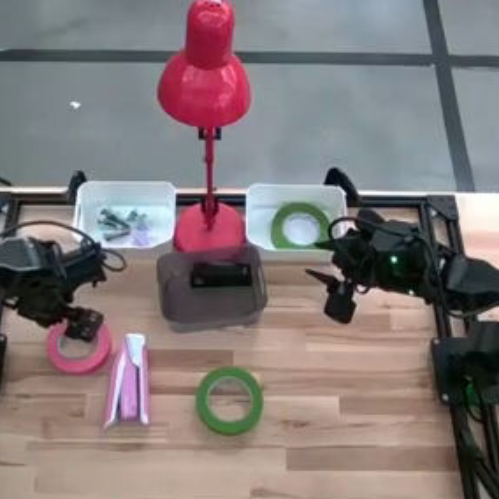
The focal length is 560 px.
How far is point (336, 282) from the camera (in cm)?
91.9
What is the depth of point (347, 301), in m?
0.901
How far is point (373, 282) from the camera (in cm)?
88.0
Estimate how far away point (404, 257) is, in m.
0.786
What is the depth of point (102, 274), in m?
0.909
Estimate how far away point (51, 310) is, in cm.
92.4
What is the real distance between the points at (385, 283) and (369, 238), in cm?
9.9
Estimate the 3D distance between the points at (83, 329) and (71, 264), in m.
0.135
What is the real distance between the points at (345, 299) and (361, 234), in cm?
11.3
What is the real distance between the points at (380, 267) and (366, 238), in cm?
7.8
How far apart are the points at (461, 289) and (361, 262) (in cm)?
14.8
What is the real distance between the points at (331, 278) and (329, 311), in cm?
5.7
